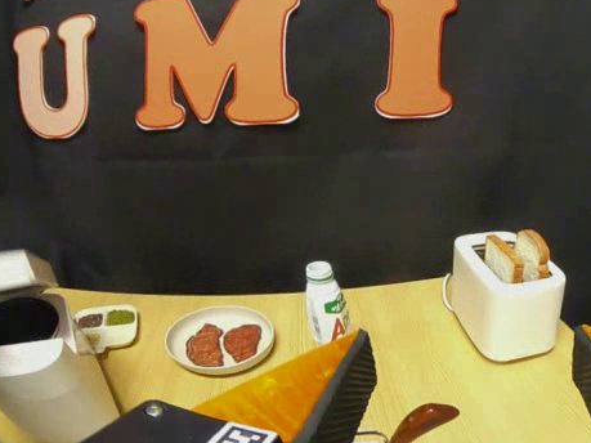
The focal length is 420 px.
> What distance separates point 245,419 from the camera? No need to be exact.
10 cm.
> Less than 52 cm between the lens and point 178,304?
No
> Compute the depth of point 243,206 in camera coordinates. No need to be exact.
The depth is 90 cm.
> Has point 569,141 got more than 47 cm of space between it and the camera?
Yes
